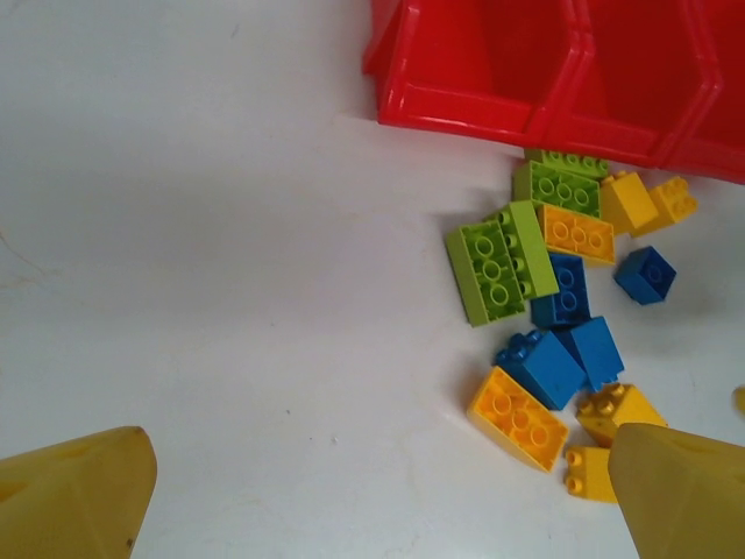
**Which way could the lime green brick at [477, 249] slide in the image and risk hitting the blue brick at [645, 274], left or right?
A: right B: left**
A

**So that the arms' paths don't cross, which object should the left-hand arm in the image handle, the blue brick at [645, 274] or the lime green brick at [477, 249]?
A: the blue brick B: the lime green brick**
B

